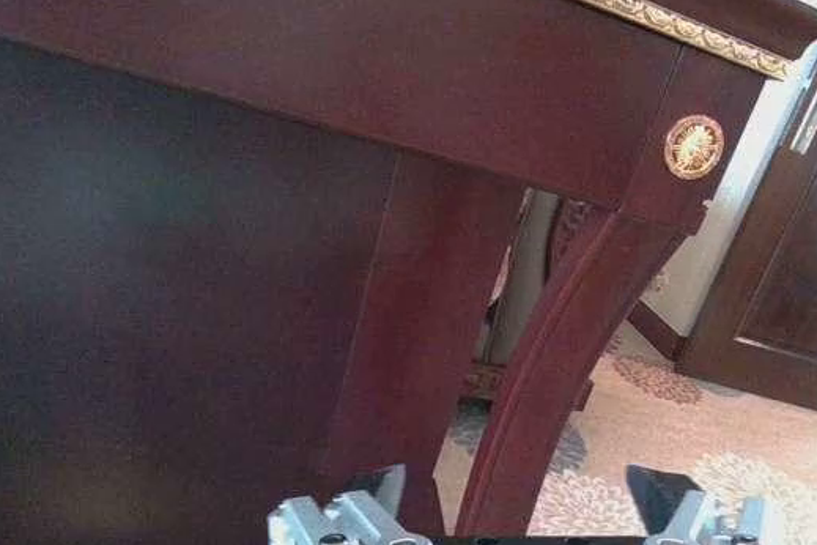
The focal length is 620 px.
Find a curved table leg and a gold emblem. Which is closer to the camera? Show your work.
Curved table leg: at (614, 254), depth ~ 46.4 cm
Gold emblem: at (695, 140), depth ~ 41.2 cm
Compare the depths: 41.2 < 46.4
Answer: gold emblem
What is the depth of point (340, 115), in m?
0.365
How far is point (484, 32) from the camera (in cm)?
35.7
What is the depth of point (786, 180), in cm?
182.4
